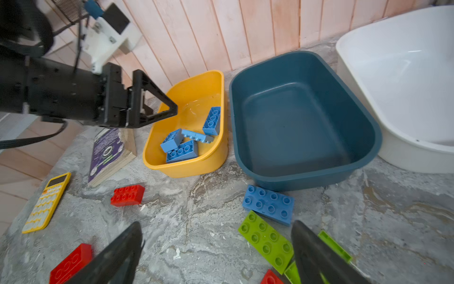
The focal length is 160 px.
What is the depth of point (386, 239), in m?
0.17
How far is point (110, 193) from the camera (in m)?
0.37
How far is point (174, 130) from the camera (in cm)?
40.0
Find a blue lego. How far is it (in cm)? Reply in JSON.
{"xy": [268, 207], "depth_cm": 20.9}
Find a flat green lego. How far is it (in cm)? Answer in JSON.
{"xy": [267, 242], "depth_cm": 19.0}
